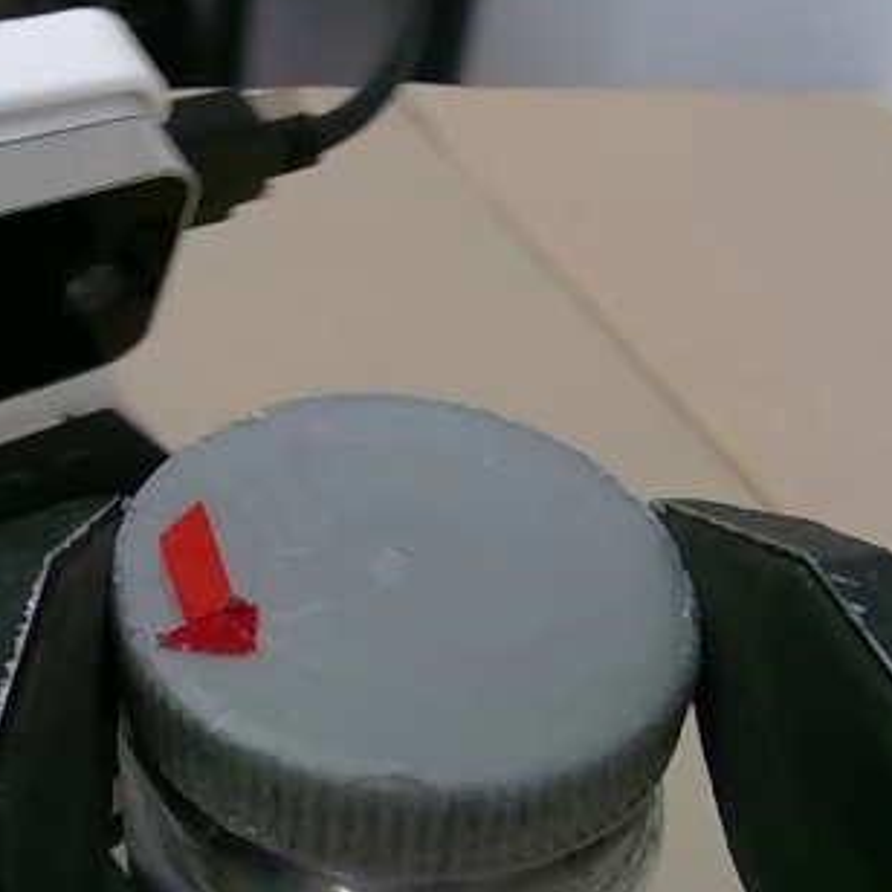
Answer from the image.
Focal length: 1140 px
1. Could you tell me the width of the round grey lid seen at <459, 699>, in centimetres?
about 4.3 centimetres
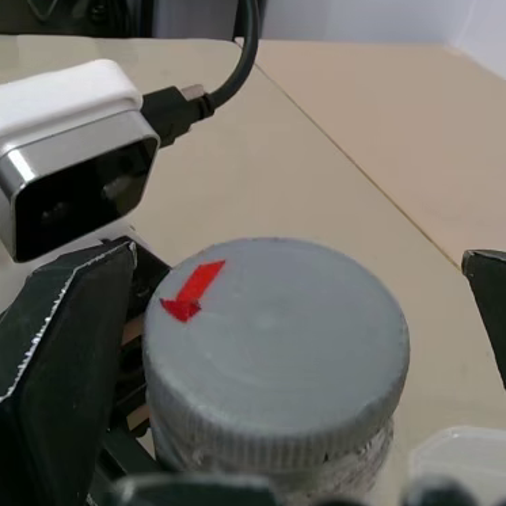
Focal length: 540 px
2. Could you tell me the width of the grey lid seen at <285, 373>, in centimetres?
about 4.3 centimetres
